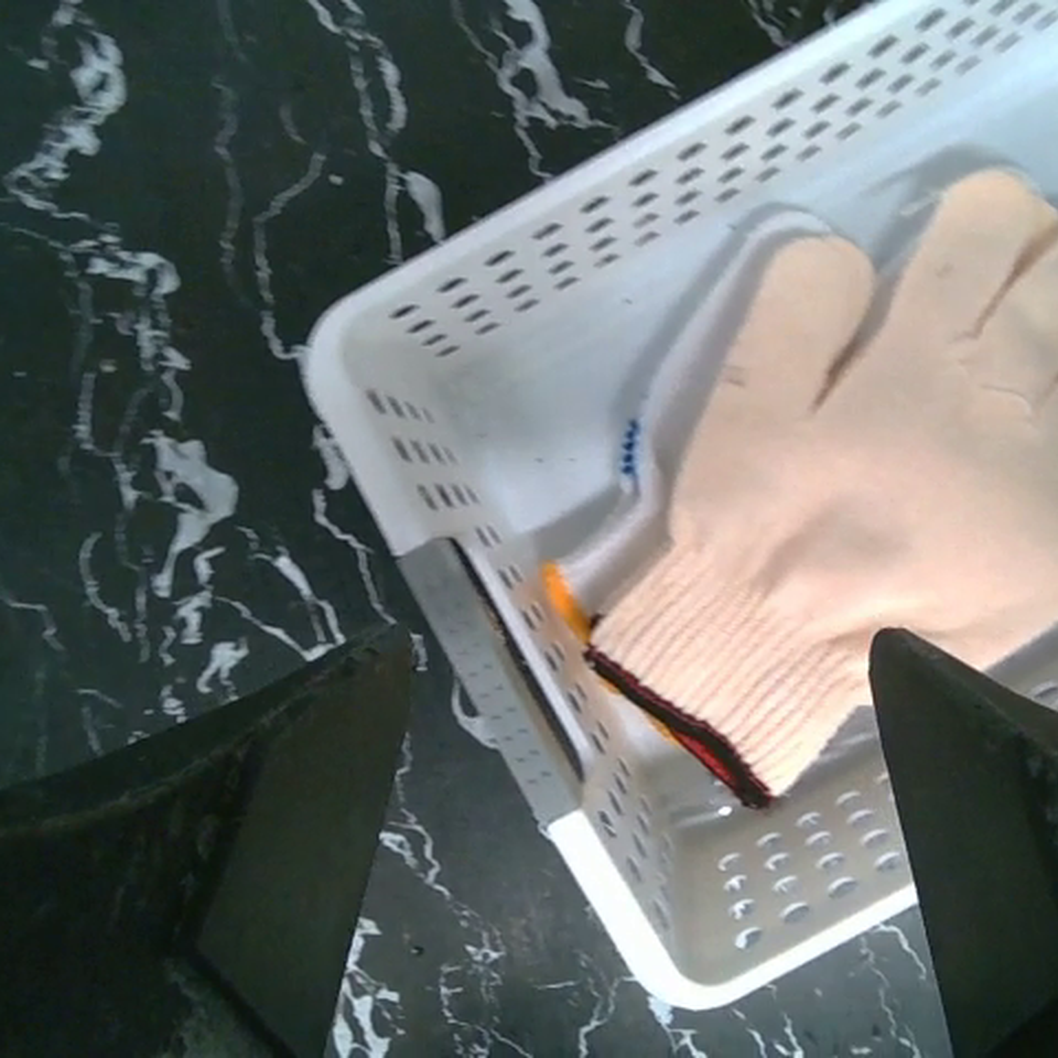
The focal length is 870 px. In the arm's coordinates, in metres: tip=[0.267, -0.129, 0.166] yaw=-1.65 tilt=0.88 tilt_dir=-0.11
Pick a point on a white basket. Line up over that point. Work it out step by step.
White basket: at (472, 380)
Going straight down, the gripper lands at: (633, 600)
Gap right in the picture ≈ -0.056 m
Gap up in the picture ≈ 0.074 m
Picture right, in the arm's axes = (cos(yaw), sin(yaw)) = (cos(-1.65), sin(-1.65)) = (-0.079, -0.997)
Picture up, in the arm's axes = (-sin(yaw), cos(yaw)) = (0.997, -0.079)
Move = gap right * picture right + gap up * picture up = -0.056 * (-0.079, -0.997) + 0.074 * (0.997, -0.079) = (0.078, 0.050) m
Goal = tip + move = (0.267, -0.129) + (0.078, 0.050) = (0.345, -0.079) m
Distance to move = sqrt(0.078^2 + 0.050^2) = 0.093 m
Lined up before the move (within 0.02 m)? 0.093 >= 0.02, so no
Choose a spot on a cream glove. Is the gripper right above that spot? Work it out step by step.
Cream glove: at (942, 483)
Going straight down, the gripper lands at: (633, 600)
Gap right in the picture ≈ 0.094 m
Gap up in the picture ≈ 0.036 m
Picture right, in the arm's axes = (cos(yaw), sin(yaw)) = (cos(-1.65), sin(-1.65)) = (-0.079, -0.997)
Picture up, in the arm's axes = (-sin(yaw), cos(yaw)) = (0.997, -0.079)
Move = gap right * picture right + gap up * picture up = 0.094 * (-0.079, -0.997) + 0.036 * (0.997, -0.079) = (0.028, -0.097) m
Goal = tip + move = (0.267, -0.129) + (0.028, -0.097) = (0.295, -0.226) m
Distance to move = sqrt(0.028^2 + (-0.097)^2) = 0.101 m
Lined up (within 0.02 m)? 0.101 >= 0.02, so no
